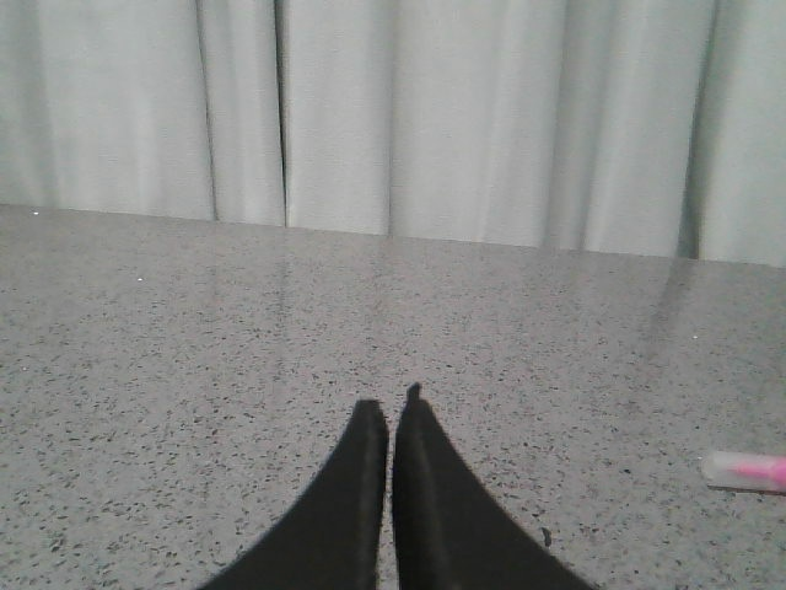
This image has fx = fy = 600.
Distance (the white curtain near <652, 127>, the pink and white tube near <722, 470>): 38.6 centimeters
